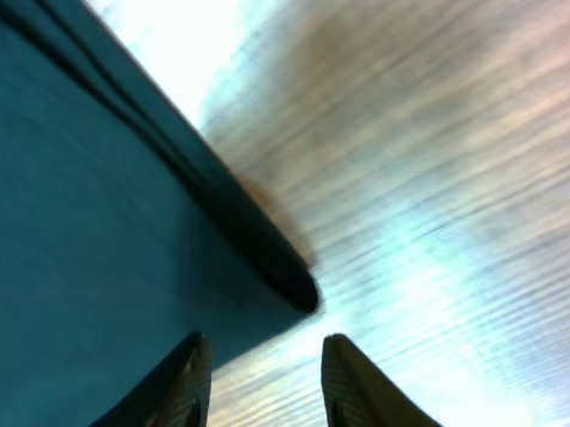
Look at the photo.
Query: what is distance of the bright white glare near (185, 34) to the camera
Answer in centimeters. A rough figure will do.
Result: Around 11 cm
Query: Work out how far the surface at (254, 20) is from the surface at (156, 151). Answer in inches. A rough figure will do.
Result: Around 2 in
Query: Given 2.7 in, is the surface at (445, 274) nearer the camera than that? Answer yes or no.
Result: No
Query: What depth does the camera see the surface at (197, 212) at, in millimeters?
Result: Around 129 mm
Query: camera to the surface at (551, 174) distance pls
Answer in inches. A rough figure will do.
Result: Around 5 in
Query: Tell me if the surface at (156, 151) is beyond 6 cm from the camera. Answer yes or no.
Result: Yes
